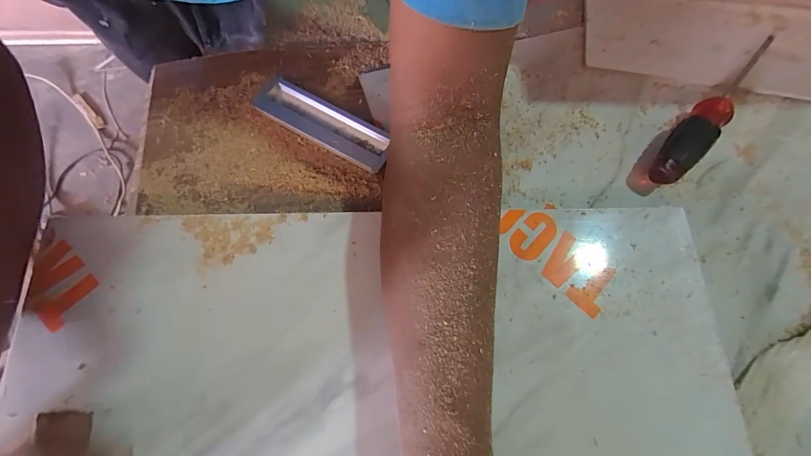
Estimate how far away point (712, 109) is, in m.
0.323
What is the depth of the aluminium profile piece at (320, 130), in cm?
32.0
